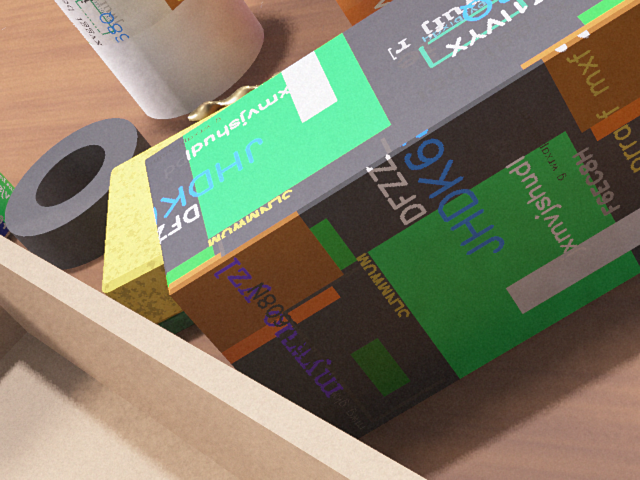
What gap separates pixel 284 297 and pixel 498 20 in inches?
3.25

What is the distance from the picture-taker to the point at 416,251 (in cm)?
30.2

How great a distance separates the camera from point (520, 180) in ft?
0.975

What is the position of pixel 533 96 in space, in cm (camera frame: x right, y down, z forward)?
(4.8, -3.2, 28.5)

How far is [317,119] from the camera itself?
312mm

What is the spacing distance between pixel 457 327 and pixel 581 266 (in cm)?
3.4

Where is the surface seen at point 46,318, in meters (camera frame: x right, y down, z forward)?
(-0.078, 0.022, 0.365)

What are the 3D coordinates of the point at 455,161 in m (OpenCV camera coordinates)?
(0.031, -0.018, 0.290)

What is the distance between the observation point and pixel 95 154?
49.1 cm

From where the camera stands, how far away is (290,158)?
1.005 ft

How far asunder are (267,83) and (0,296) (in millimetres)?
132

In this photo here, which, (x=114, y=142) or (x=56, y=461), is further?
(x=114, y=142)

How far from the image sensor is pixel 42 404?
0.414m

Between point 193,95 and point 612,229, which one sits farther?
point 193,95

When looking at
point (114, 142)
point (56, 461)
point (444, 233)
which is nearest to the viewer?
point (444, 233)

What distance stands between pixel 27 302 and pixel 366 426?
4.23 inches

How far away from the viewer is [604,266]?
317 millimetres

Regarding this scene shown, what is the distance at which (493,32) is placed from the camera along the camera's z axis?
29.8 centimetres

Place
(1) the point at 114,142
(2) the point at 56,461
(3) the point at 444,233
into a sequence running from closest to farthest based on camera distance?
(3) the point at 444,233, (2) the point at 56,461, (1) the point at 114,142

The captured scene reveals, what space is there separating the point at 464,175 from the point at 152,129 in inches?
9.56

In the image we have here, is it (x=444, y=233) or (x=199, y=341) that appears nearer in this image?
(x=444, y=233)

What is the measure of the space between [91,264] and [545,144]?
8.67 inches

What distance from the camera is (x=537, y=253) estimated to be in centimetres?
31.0
